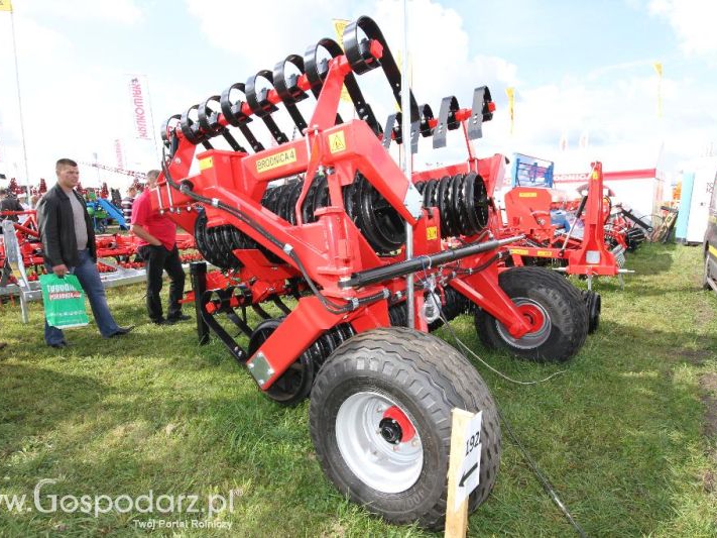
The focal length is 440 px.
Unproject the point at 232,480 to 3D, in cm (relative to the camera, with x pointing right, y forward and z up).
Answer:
(-76, 263, -128)

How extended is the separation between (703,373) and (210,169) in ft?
15.6

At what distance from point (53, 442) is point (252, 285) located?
2.13m

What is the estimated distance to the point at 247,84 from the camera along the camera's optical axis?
10.3ft

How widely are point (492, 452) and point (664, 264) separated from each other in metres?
10.9

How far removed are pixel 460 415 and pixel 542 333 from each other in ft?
9.64

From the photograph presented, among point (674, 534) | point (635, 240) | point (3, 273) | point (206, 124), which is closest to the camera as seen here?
point (674, 534)

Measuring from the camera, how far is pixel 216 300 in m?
4.35

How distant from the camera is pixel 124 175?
34829 mm

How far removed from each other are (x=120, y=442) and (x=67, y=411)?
0.84 m

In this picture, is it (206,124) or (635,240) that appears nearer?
(206,124)

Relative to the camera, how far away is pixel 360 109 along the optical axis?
10.6 feet

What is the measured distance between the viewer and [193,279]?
437 cm

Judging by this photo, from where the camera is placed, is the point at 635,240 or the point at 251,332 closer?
the point at 251,332

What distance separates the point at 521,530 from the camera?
226 centimetres

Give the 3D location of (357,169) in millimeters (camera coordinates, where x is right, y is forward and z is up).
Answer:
(-9, 2634, 598)

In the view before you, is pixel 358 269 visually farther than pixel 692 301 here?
No

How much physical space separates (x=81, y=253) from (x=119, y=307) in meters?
2.13

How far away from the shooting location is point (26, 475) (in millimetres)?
2674

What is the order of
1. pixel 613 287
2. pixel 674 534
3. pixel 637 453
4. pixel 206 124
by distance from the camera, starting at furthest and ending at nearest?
pixel 613 287 > pixel 206 124 > pixel 637 453 > pixel 674 534

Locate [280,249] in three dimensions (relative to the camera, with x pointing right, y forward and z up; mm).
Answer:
(-512, 2866, 126)

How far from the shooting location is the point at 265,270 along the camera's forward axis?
417 centimetres

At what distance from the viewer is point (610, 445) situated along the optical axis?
2973 mm
